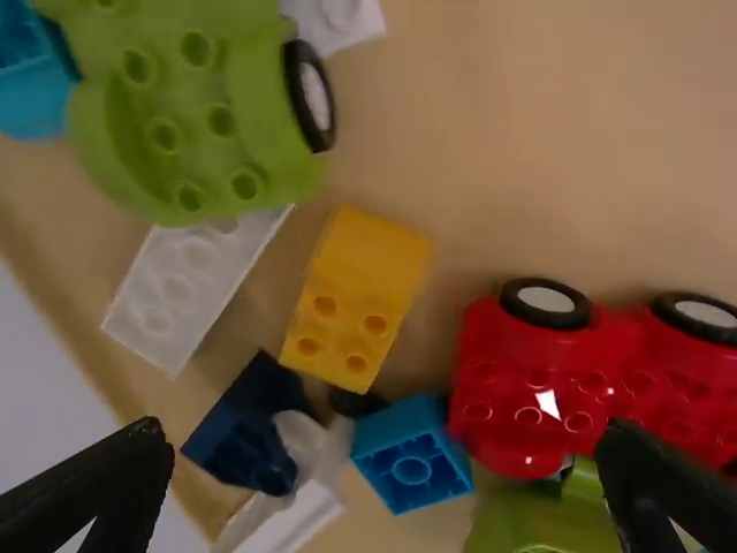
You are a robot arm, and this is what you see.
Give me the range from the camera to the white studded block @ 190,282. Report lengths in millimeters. 150 millimeters.
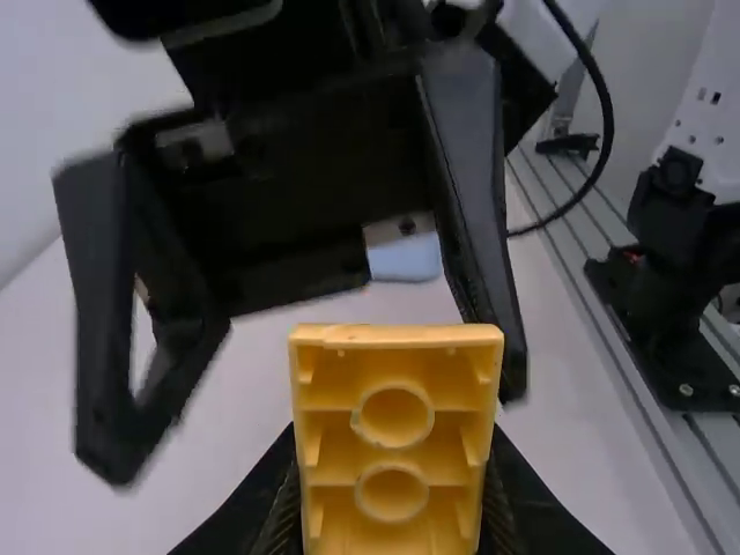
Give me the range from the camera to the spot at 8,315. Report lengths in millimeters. 493 millimeters.
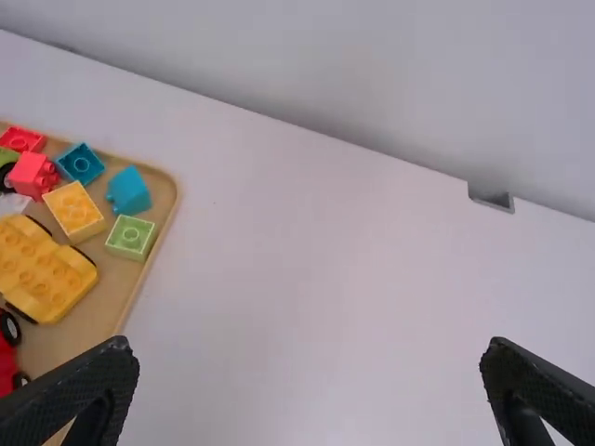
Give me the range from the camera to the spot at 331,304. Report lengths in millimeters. 353 millimeters.
